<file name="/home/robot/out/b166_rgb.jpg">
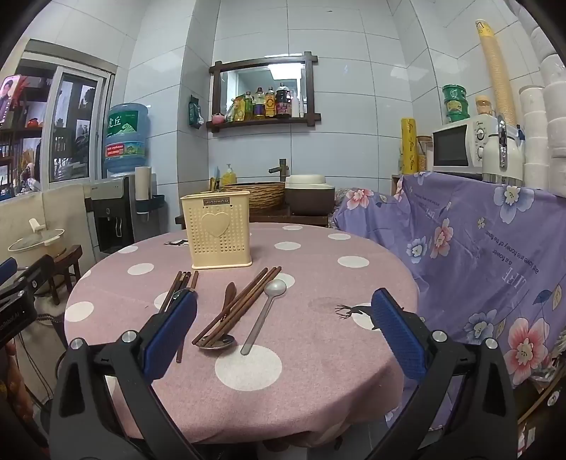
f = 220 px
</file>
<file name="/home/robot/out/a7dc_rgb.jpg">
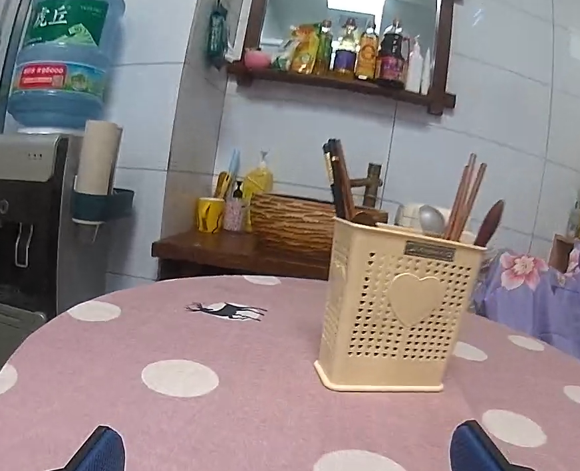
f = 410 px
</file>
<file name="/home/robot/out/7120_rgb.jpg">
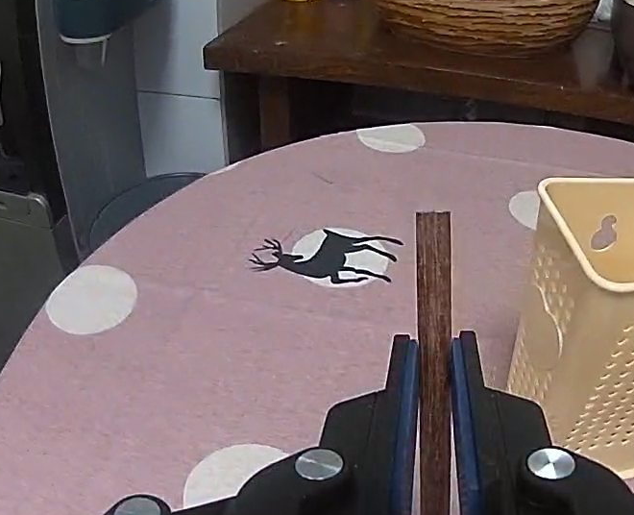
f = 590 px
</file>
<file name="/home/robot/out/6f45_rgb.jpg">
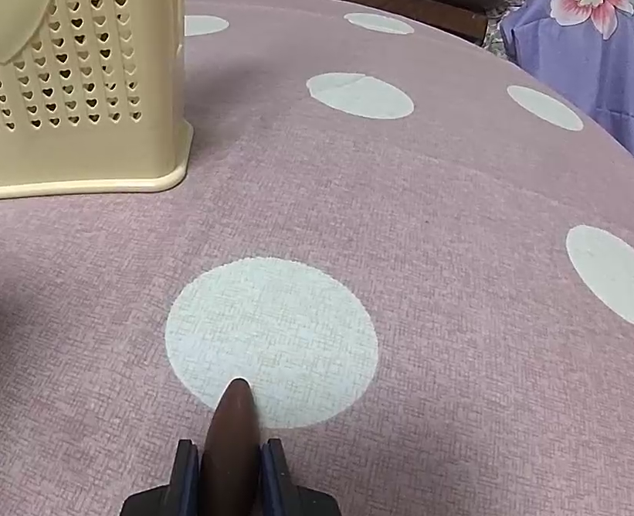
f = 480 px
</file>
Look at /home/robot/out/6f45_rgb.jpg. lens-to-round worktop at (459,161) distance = 0.262 m.
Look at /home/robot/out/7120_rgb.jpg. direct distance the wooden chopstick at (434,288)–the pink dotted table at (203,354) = 0.281 m.
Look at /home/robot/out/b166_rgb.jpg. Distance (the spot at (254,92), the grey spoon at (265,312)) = 1.483 m.
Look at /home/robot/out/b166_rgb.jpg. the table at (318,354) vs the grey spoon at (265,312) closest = The table.
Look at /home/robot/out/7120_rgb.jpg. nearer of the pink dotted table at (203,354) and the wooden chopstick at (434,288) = The wooden chopstick.
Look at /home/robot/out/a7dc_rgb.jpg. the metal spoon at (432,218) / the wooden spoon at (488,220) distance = 0.072 m.
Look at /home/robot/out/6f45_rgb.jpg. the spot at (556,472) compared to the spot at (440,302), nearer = The spot at (556,472).
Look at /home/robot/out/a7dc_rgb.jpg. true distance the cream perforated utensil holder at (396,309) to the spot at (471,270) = 0.087 m.
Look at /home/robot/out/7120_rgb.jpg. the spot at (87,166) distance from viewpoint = 0.909 m.
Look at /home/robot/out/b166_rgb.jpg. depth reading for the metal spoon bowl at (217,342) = 0.224 m.
